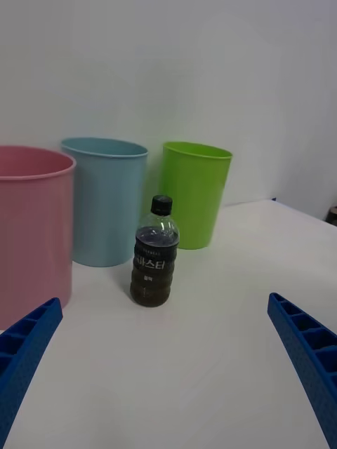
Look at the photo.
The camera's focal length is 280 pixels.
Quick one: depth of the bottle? 412 mm.
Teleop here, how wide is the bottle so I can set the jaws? 67 mm.
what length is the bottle 184 mm.
